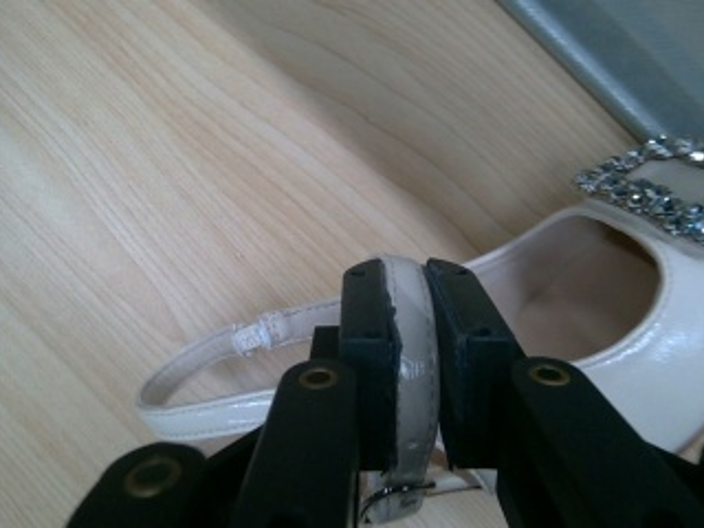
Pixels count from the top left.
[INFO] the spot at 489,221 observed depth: 189 mm
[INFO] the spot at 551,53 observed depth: 191 mm
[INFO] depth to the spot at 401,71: 192 mm
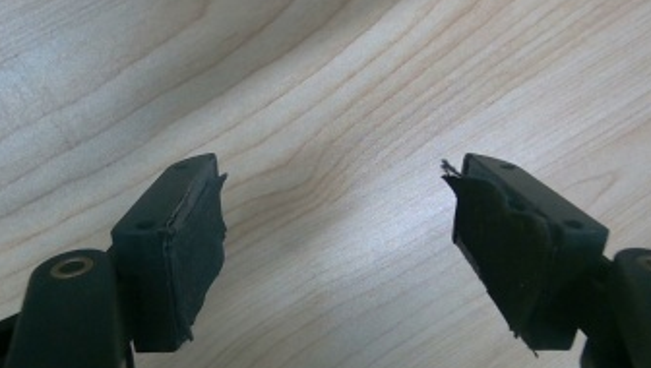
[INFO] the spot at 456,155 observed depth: 151 mm
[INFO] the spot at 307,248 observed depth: 140 mm
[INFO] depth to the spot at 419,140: 148 mm
